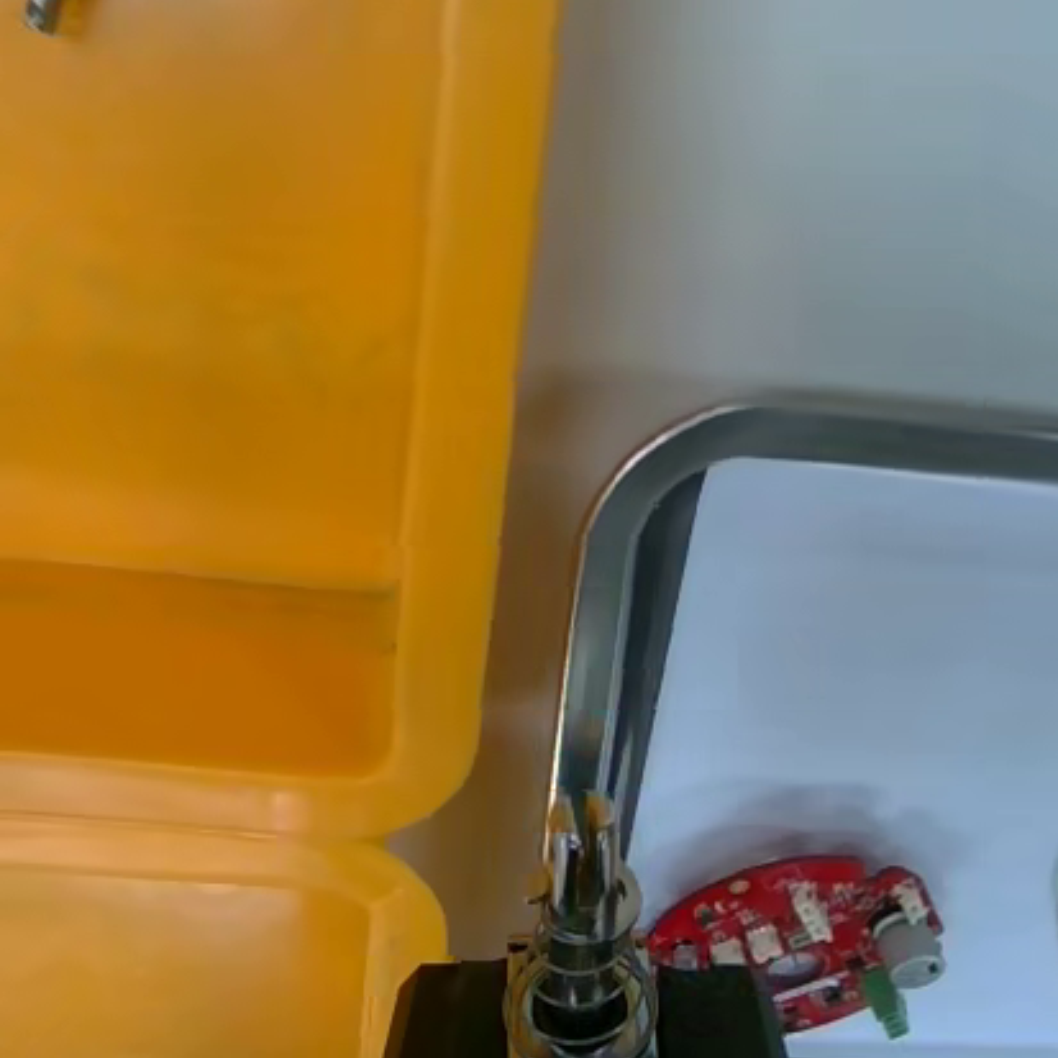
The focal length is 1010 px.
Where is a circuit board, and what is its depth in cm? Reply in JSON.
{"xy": [818, 941], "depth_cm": 29.0}
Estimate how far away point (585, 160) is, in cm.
21.2
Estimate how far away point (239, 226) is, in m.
0.212
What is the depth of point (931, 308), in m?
0.230
